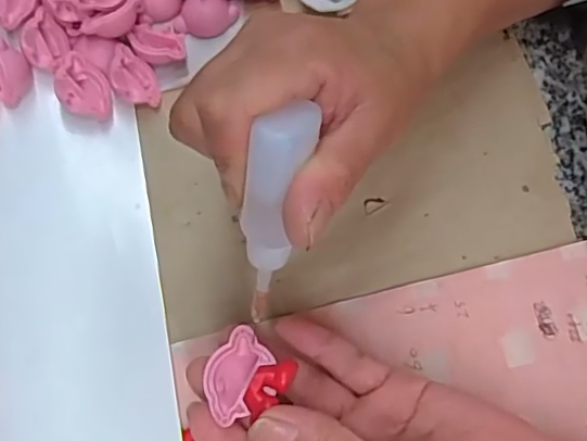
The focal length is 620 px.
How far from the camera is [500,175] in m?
0.34

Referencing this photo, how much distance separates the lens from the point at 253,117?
198 mm

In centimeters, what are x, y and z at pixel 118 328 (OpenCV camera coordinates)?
(-8.6, 5.3, 32.4)

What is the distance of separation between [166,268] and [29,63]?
0.426ft

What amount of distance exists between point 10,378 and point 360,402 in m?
0.17

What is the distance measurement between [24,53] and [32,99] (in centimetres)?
2.5

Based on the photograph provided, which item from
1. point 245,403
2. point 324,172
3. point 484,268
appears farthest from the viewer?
point 484,268

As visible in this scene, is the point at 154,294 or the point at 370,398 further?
the point at 154,294

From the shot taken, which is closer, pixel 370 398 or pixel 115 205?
pixel 370 398

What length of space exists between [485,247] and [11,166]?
0.828 ft

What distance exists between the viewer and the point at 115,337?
32.3cm

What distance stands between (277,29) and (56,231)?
17.8 cm

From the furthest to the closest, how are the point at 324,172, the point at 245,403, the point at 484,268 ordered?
1. the point at 484,268
2. the point at 245,403
3. the point at 324,172

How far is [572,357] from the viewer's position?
1.022 ft

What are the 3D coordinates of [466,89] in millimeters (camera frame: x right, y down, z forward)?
(99, -75, 345)

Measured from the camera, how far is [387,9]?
10.61 inches

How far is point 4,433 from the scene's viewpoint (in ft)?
1.00

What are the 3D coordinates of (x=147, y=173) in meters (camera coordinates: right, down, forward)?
(-0.079, -0.027, 0.342)

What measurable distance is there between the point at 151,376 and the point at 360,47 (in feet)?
0.63

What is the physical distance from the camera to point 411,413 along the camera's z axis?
272 millimetres

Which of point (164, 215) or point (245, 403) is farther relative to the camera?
point (164, 215)

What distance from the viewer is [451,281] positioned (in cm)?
32.2

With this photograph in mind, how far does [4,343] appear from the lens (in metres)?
0.32
